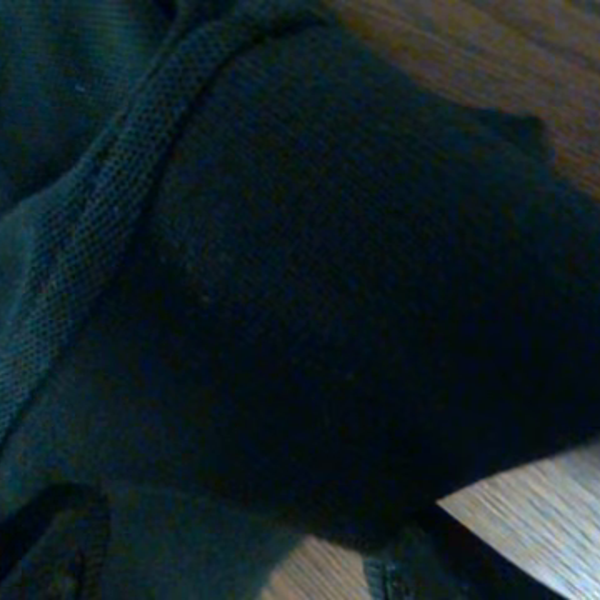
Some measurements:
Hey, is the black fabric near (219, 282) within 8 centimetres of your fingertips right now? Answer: Yes.
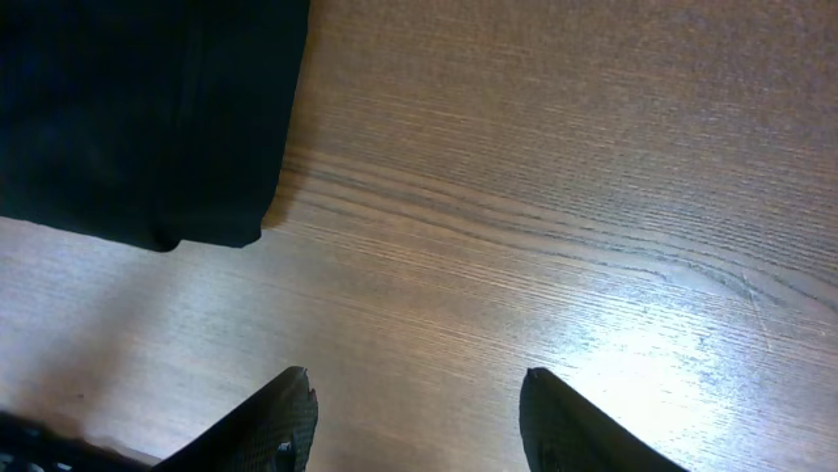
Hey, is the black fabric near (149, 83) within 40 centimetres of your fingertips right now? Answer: Yes.
